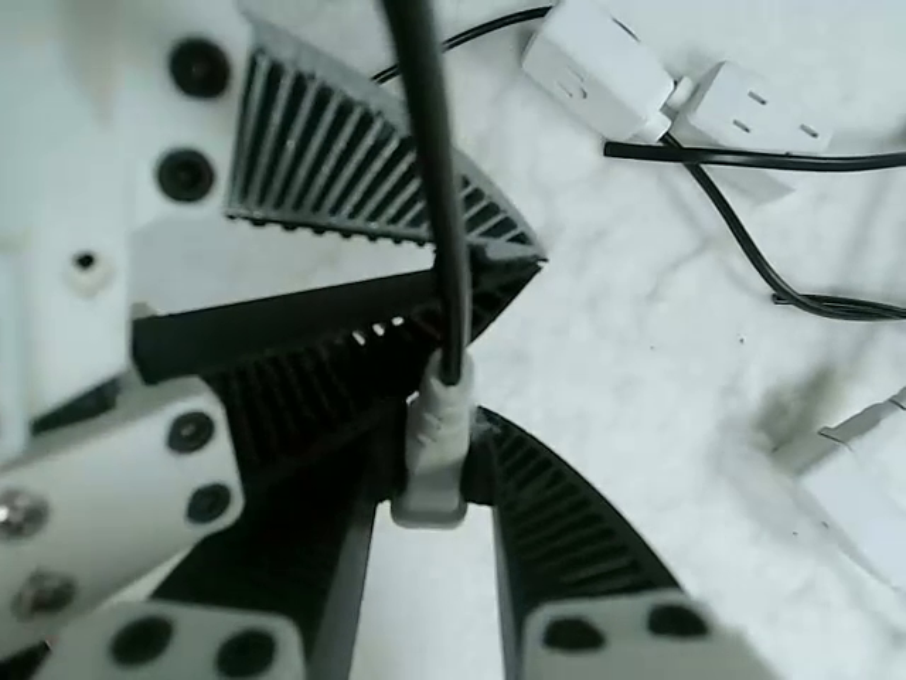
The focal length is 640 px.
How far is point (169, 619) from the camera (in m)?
0.074
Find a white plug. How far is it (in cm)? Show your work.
Position in the image: (428, 488)
Edges: (405, 435), (469, 441)
Size in pixels = √((469 - 405)² + (441 - 435)²) = 64 px
Actual size ≈ 1.2 cm
Distance = focal length × actual size / size in pixels = 640 × 1.2 / 64 = 12.0 cm
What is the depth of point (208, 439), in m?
0.083
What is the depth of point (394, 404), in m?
0.119
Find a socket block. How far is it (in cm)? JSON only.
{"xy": [595, 65], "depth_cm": 21.6}
